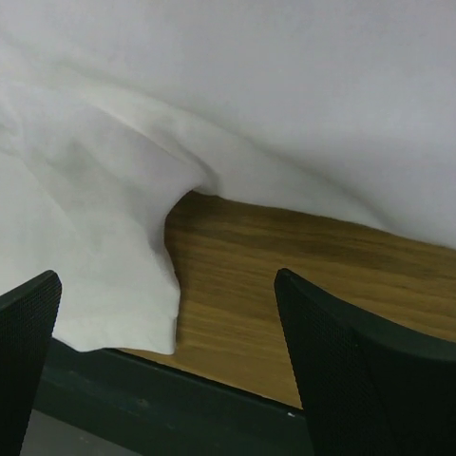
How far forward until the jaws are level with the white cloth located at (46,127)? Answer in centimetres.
Approximately 7.4 centimetres.
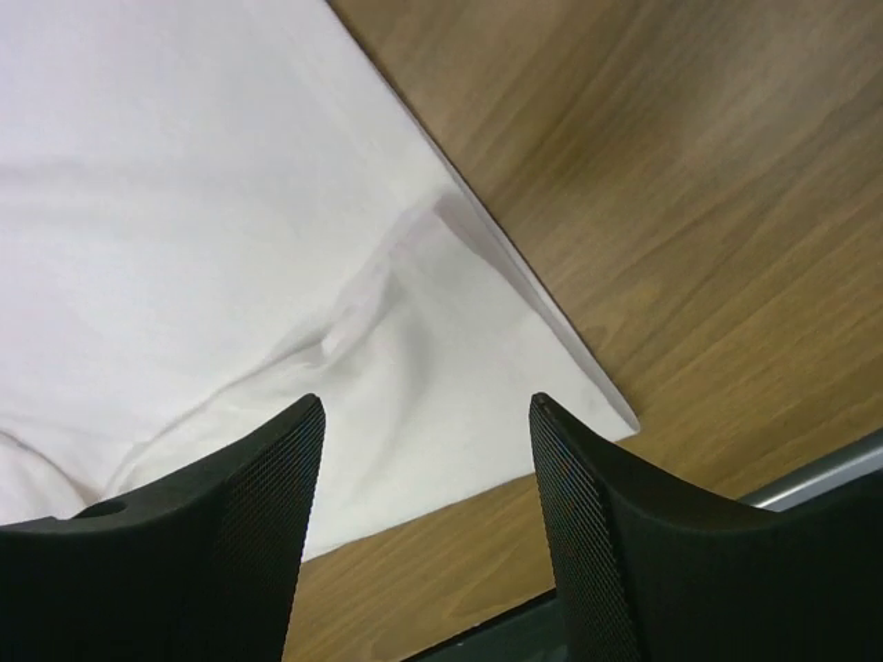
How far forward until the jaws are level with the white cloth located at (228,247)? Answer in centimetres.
Approximately 10.8 centimetres.
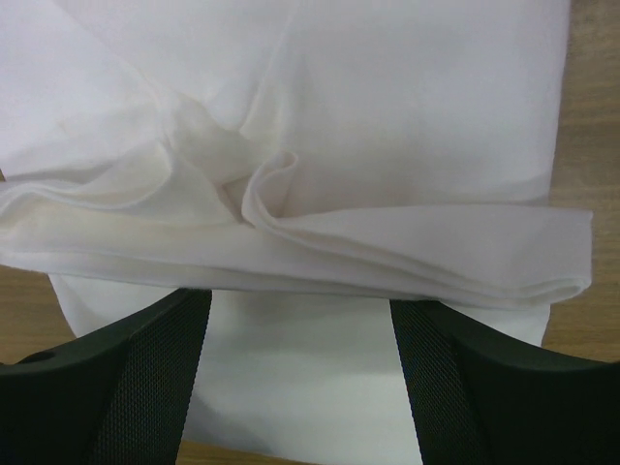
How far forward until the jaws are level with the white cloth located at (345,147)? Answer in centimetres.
Approximately 3.3 centimetres.
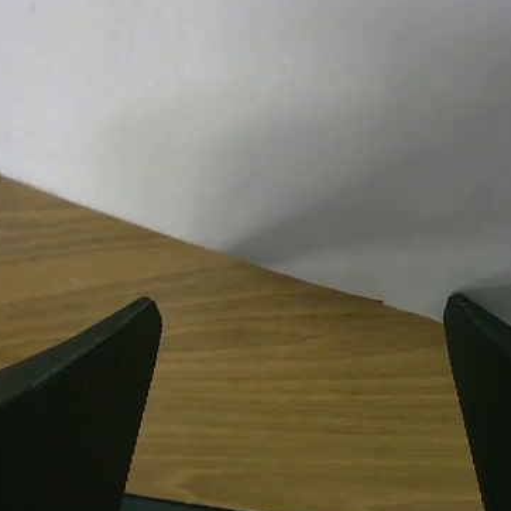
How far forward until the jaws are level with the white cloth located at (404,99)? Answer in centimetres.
Approximately 2.0 centimetres.
